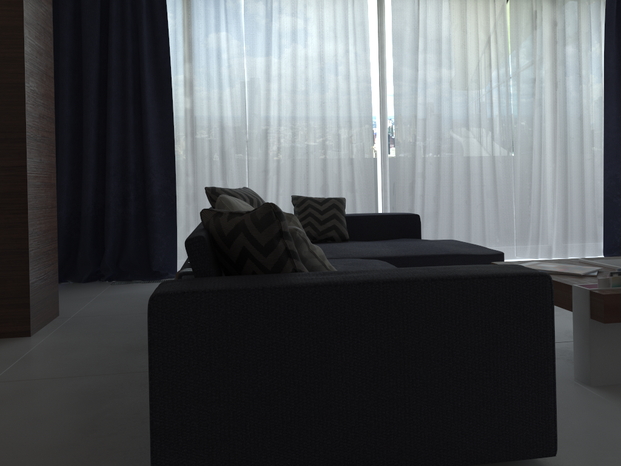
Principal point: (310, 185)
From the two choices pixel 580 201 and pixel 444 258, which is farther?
pixel 580 201

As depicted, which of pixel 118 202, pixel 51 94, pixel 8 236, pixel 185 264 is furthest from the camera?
pixel 118 202

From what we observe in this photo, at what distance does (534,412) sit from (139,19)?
160 inches

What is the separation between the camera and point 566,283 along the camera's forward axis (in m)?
2.04

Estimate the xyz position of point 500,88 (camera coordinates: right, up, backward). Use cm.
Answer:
(173, 88, -488)

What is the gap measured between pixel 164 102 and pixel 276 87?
955 mm

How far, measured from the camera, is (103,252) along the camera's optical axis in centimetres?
438

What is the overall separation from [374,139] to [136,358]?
3.08 meters

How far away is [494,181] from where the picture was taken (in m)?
4.81

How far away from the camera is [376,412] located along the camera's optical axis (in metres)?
1.29

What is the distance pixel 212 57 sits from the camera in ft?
15.0

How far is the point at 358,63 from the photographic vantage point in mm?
4736

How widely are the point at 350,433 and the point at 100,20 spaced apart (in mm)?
4060

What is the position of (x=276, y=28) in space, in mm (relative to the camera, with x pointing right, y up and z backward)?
(-291, 1357, -4633)

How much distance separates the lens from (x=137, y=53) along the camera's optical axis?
443 centimetres

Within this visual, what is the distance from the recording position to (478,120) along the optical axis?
4.82 m

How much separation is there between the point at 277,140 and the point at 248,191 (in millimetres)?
958

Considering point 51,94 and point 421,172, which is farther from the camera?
point 421,172

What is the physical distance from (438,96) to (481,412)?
12.2ft

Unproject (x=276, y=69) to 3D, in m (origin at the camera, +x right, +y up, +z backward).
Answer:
(-0.29, 1.00, -4.63)

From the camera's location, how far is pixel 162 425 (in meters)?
1.22

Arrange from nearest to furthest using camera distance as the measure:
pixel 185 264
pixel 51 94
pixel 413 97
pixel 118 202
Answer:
1. pixel 185 264
2. pixel 51 94
3. pixel 118 202
4. pixel 413 97

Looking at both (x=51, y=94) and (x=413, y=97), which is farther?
(x=413, y=97)
